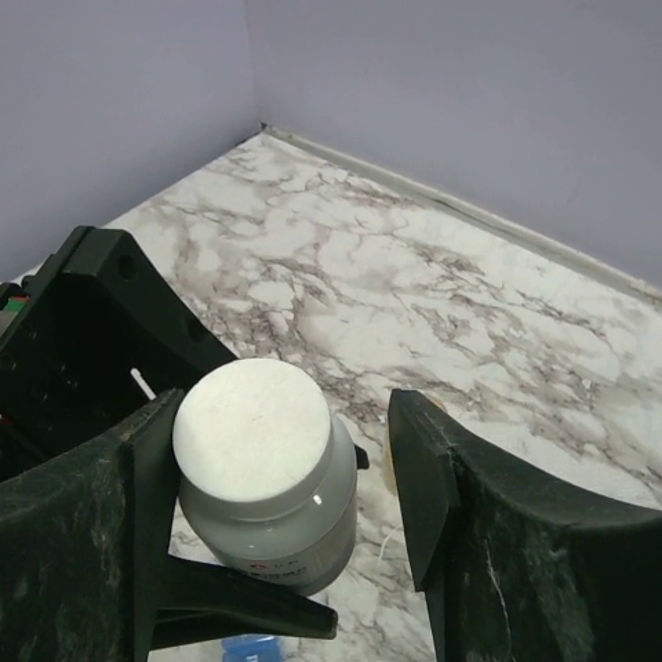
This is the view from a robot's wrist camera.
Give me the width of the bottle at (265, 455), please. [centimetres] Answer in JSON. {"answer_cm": 4.5}
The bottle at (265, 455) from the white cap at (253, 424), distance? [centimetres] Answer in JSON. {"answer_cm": 0.9}
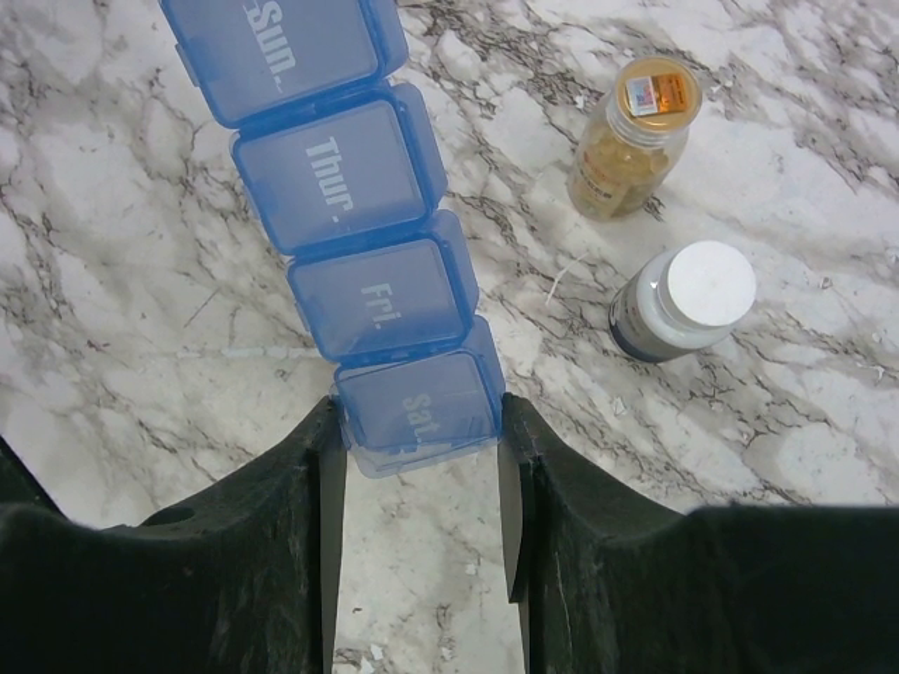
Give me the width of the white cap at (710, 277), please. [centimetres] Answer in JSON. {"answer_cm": 3.8}
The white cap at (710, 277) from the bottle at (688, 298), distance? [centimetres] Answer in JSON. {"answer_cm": 1.3}
